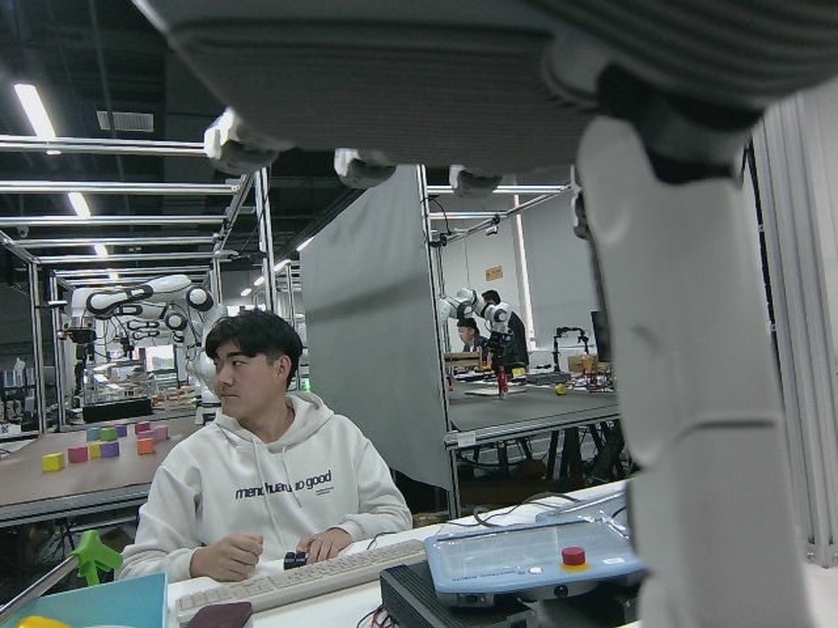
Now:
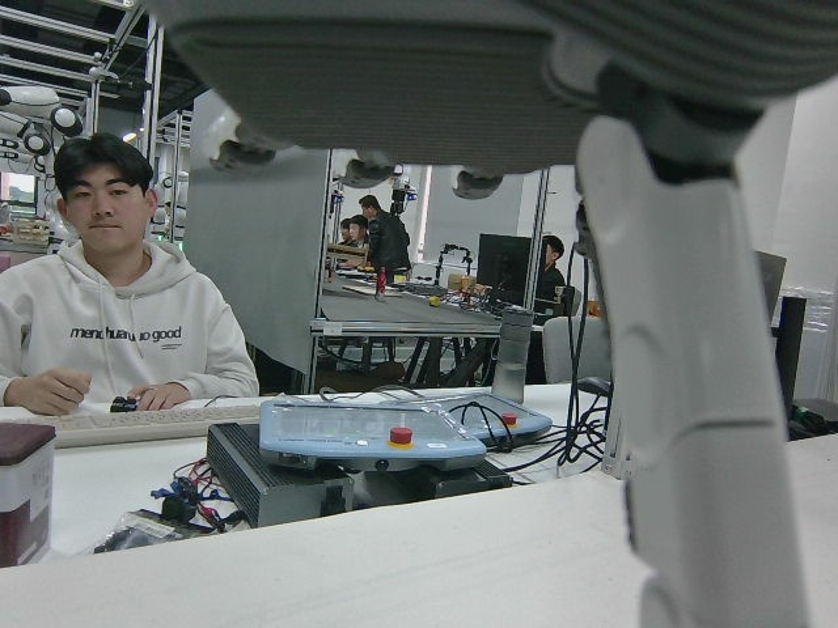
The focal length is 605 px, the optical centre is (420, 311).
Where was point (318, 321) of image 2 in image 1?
[451, 434]
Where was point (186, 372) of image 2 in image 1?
[343, 514]
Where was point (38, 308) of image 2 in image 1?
[205, 476]
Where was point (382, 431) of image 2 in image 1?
[552, 552]
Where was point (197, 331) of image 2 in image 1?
[345, 471]
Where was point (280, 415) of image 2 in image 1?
[446, 550]
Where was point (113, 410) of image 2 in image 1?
[286, 566]
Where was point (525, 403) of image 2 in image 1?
hidden
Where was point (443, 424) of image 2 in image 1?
[611, 533]
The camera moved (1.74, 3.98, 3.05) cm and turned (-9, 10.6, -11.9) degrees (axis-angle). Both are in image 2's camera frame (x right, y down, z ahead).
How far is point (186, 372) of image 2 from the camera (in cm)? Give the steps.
Same point in image 1: (343, 514)
Lens distortion: small
With the camera's turn undone = (343, 514) rotated by (9, -10.6, 11.9) degrees = (199, 388)
Disparity in y = 388 - 372 = 16 px
Pixels from centre = 388 - 311 = 77 px
Depth = (focal length * move down - pixels from centre * move ahead) / disparity = (605 * 3.98 - 77 * 3.05) / 16 = (2407.9 - 234.85) / 16 = 2173.05 / 16 = 135.8 cm
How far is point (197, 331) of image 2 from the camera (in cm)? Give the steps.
Same point in image 1: (345, 471)
Lens distortion: small
With the camera's turn undone = (345, 471) rotated by (9, -10.6, 11.9) degrees = (209, 347)
Disparity in y = 347 - 331 = 16 px
Pixels from centre = 347 - 311 = 36 px
Depth = (focal length * move down - pixels from centre * move ahead) / disparity = (605 * 3.98 - 36 * 3.05) / 16 = (2407.9 - 109.8) / 16 = 2298.1 / 16 = 143.6 cm
